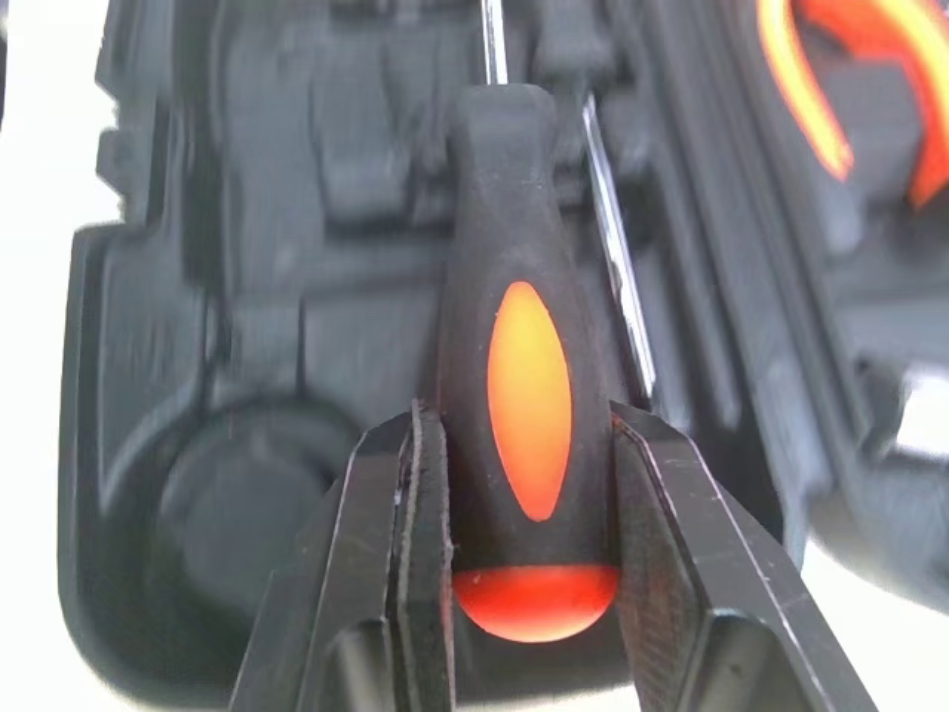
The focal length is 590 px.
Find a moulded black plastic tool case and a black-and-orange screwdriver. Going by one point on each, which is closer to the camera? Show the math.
Moulded black plastic tool case: pixel (255, 310), depth ~ 14.2 cm
Black-and-orange screwdriver: pixel (522, 401), depth ~ 7.7 cm
Depths: 7.7 < 14.2
Answer: black-and-orange screwdriver
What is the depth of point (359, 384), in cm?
13.1
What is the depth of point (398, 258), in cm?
14.5
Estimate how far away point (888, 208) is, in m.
0.142
